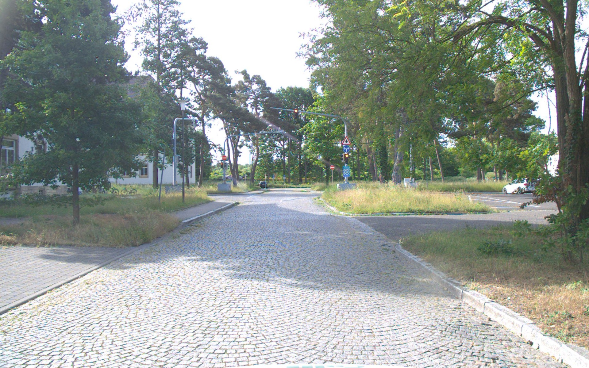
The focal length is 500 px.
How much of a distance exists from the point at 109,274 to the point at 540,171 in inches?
284

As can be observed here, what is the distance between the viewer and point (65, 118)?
13.9 metres

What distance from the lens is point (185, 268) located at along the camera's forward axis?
881cm

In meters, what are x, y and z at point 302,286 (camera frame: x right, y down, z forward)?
(0.05, 1.43, 7.06)

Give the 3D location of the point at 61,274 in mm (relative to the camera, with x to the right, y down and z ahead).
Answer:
(-4250, 1598, 8859)

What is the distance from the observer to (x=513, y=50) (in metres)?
6.95

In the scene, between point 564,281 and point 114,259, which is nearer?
point 564,281

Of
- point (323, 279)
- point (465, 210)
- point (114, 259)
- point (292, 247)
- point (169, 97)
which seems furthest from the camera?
point (169, 97)

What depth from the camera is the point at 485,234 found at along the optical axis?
1173 centimetres

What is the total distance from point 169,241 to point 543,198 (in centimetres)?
941

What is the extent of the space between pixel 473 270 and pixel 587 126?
4.89 m

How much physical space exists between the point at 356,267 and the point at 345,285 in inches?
63.4

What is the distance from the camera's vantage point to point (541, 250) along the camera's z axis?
8099 mm

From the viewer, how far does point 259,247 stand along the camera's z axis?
11.4 metres

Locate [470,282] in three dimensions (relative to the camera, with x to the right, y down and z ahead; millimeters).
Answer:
(2431, 1376, 7049)

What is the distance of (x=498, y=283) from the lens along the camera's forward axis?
6.87 metres

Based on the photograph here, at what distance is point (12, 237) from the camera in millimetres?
12872

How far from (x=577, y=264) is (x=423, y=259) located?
102 inches

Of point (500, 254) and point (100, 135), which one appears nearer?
point (500, 254)

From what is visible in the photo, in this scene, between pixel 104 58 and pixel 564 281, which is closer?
pixel 564 281

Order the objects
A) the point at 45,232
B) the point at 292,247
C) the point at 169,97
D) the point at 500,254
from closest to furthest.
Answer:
1. the point at 500,254
2. the point at 292,247
3. the point at 45,232
4. the point at 169,97

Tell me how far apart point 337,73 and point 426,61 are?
3564 millimetres

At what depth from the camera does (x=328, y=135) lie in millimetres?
72485
